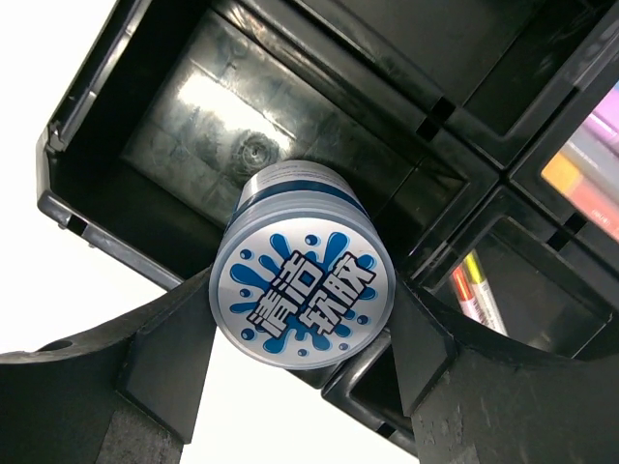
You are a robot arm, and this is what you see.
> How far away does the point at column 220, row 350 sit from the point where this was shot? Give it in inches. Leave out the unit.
10
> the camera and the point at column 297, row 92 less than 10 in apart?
yes
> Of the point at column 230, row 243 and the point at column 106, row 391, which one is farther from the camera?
point at column 230, row 243
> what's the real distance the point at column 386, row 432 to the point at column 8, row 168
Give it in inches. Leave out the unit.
10
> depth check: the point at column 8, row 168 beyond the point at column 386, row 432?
yes
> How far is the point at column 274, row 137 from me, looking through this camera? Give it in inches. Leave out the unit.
8
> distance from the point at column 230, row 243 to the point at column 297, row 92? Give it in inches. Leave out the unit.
5
